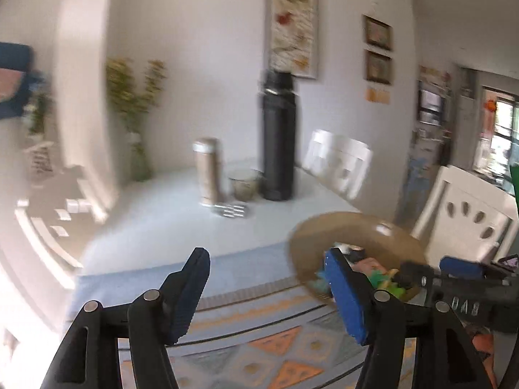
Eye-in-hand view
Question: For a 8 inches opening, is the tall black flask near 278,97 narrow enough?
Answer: yep

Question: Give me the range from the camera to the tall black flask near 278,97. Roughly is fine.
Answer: 22 inches, roughly.

